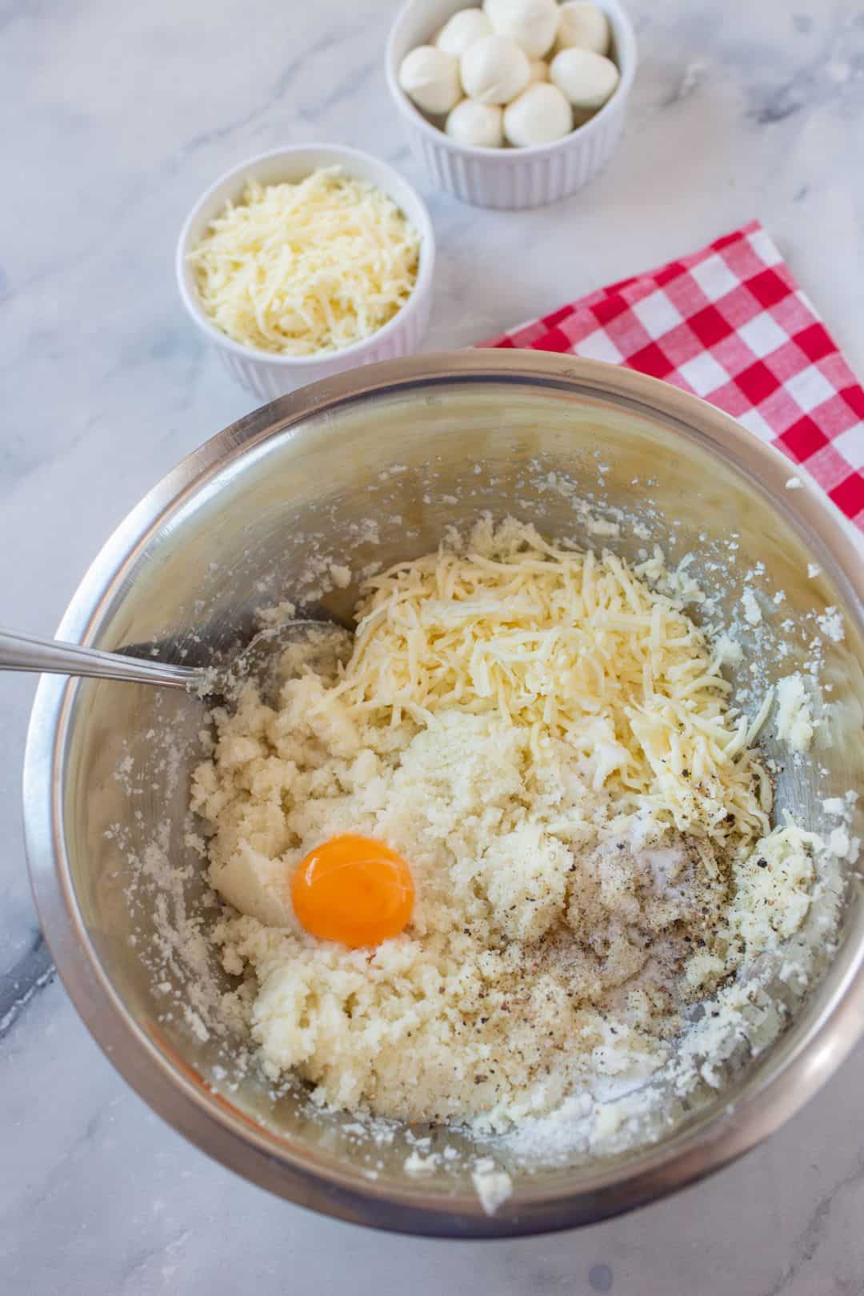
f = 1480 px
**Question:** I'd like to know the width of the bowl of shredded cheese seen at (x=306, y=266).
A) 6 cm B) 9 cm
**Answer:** B) 9 cm

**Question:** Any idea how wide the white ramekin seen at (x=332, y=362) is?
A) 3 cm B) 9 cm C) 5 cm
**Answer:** B) 9 cm

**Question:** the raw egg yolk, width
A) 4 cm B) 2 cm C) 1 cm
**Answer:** A) 4 cm

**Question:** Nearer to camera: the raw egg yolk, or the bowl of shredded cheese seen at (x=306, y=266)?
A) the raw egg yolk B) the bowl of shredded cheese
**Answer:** A) the raw egg yolk

